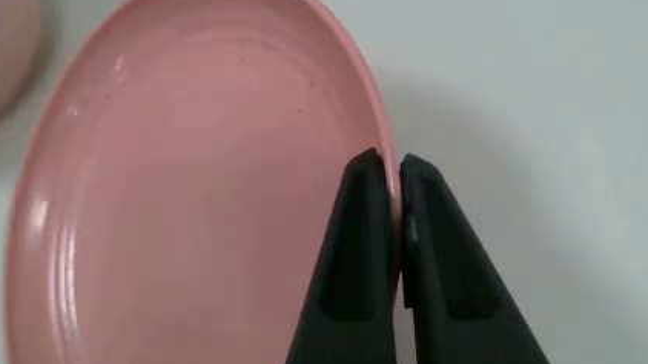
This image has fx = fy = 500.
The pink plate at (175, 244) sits 168 mm from the camera.
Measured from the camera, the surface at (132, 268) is 175 mm away.
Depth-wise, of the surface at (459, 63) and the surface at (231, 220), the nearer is the surface at (231, 220).
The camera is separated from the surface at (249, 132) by 158 mm.
